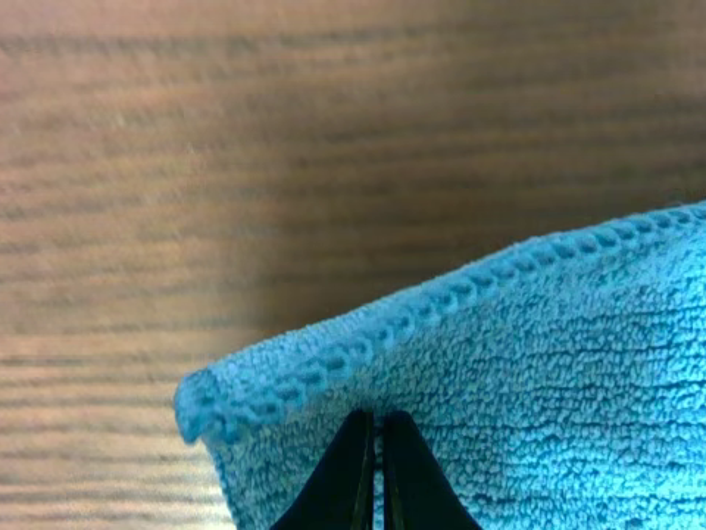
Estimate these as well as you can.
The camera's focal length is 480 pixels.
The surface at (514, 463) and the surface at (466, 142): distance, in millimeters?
Measured in 3D, the distance from the surface at (514, 463) to the surface at (466, 142) is 63 mm.
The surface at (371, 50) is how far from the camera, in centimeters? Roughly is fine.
From the lens, the surface at (371, 50) is about 9 cm away.
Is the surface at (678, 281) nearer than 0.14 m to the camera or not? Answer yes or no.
Yes
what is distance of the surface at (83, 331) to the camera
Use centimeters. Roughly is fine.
Looking through the camera, the surface at (83, 331) is about 11 cm away.
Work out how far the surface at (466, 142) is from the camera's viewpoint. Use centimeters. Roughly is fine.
The camera is separated from the surface at (466, 142) by 9 cm.
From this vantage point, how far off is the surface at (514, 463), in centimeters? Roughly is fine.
The depth of the surface at (514, 463) is 9 cm.
